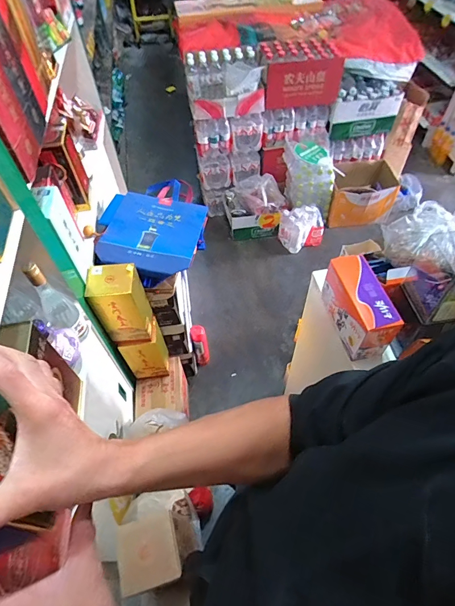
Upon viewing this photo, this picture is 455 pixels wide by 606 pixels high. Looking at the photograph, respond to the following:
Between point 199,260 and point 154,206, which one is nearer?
point 154,206

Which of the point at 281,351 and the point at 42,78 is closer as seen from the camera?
the point at 42,78

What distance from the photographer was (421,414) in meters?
0.263

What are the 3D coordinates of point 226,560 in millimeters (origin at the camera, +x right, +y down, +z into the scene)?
(-2, 296, 412)

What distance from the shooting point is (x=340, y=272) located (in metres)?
0.724

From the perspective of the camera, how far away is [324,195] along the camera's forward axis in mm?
2157

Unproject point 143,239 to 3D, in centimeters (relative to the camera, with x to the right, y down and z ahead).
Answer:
(-28.1, -21.2, 120.0)

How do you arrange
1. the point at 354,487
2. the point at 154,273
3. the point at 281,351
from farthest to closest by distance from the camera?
the point at 281,351
the point at 154,273
the point at 354,487

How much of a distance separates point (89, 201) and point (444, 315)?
47.08 inches

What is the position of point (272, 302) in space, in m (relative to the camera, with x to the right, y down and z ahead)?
(0.254, -0.002, 2.042)

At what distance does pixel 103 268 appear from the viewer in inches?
41.12

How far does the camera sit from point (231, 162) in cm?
211.4

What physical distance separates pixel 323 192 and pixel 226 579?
2081 millimetres

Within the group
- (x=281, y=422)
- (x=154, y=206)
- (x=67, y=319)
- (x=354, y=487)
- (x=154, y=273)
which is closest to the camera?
(x=354, y=487)

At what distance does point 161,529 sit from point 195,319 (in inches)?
45.34

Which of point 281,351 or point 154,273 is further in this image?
point 281,351

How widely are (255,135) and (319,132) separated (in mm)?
373

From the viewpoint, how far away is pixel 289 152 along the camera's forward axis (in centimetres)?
205.9

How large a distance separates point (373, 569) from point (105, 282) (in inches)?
37.24

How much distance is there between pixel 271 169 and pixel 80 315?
5.368 feet

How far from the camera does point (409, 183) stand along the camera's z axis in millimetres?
2417

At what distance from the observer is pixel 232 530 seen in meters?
0.446

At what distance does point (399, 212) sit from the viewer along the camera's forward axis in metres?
2.452
